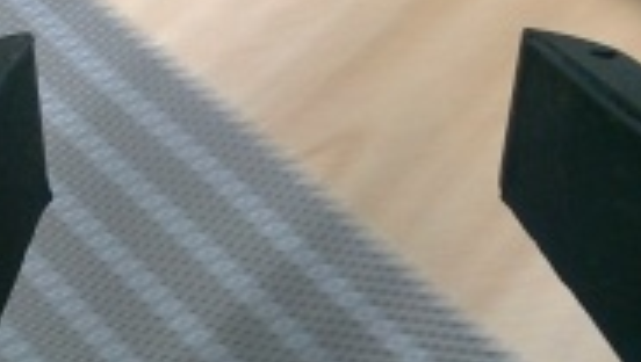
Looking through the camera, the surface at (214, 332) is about 5.8 inches away.
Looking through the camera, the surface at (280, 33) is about 6.8 inches away.
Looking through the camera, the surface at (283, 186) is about 6.3 inches away.
